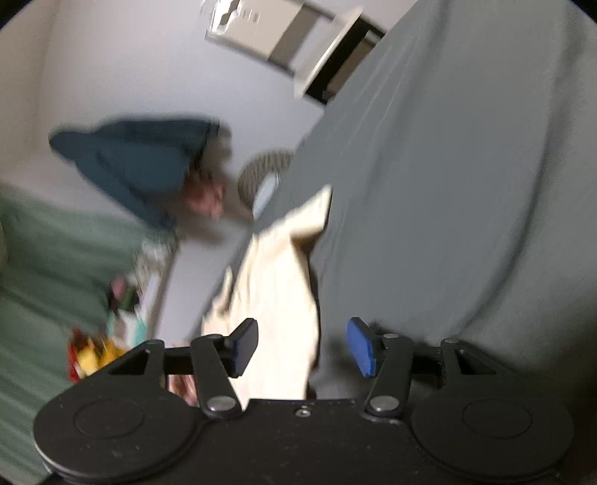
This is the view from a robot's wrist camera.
camera range to point (443, 97) (m) = 0.153
point (464, 164) vs point (344, 146) nearer camera = point (464, 164)
deeper object, point (500, 340) vs point (136, 253) = point (136, 253)
camera depth of point (220, 100) (m) = 1.233
point (109, 124) camera depth (m) = 1.036
